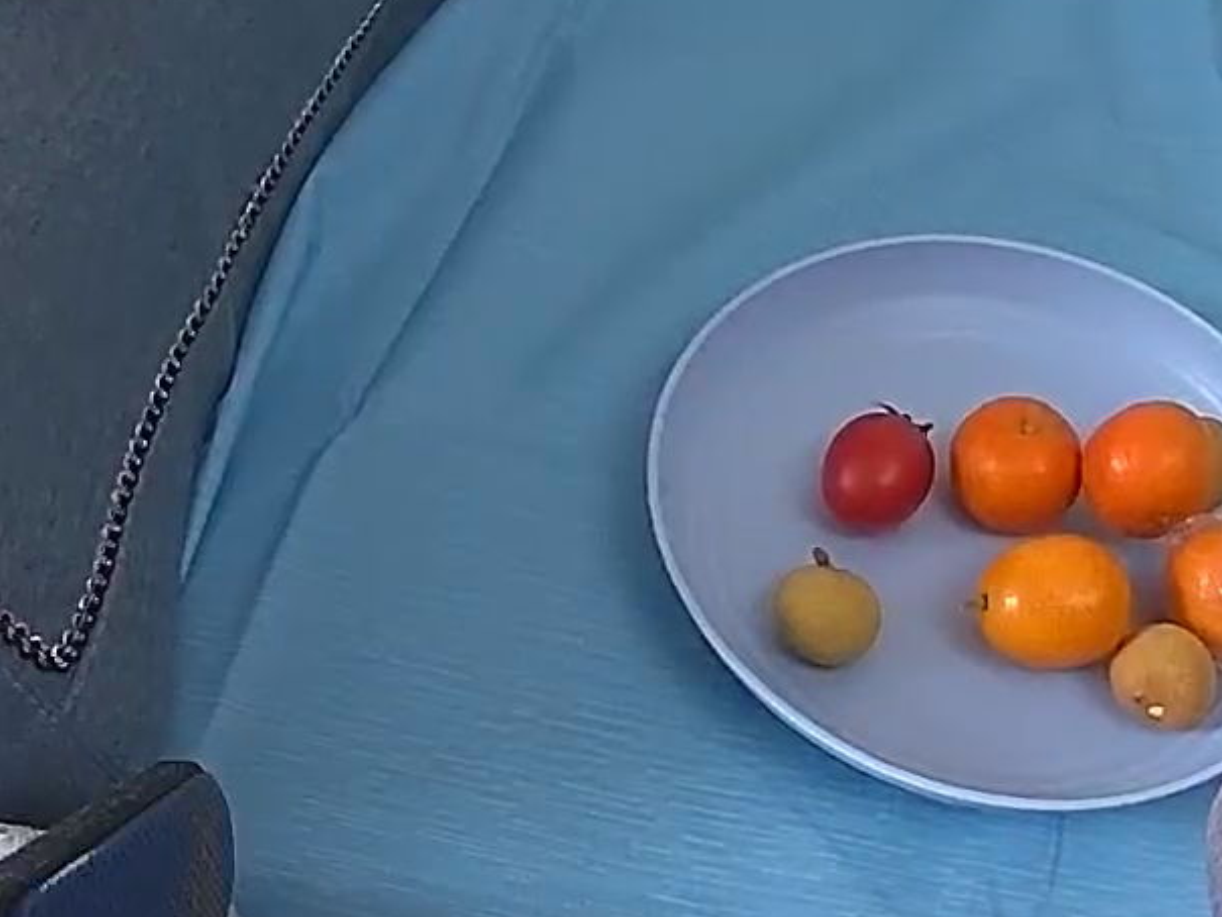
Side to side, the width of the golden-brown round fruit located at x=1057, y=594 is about 4 centimeters.
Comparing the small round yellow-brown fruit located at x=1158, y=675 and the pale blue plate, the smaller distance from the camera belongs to the small round yellow-brown fruit.
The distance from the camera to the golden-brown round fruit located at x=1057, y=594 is 37 centimeters.
